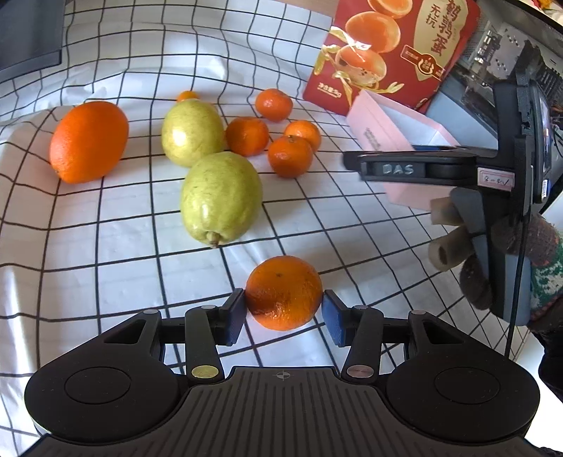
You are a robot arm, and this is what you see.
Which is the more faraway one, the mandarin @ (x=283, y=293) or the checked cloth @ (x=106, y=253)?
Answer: the checked cloth
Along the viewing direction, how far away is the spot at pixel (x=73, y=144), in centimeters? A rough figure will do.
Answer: 15 centimeters
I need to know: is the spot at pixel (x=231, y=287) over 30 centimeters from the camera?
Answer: no
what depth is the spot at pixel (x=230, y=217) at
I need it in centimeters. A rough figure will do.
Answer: 16 centimeters
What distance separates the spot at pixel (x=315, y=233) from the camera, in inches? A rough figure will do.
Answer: 9 inches
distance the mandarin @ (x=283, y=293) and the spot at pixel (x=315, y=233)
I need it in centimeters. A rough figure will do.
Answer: 11 centimeters
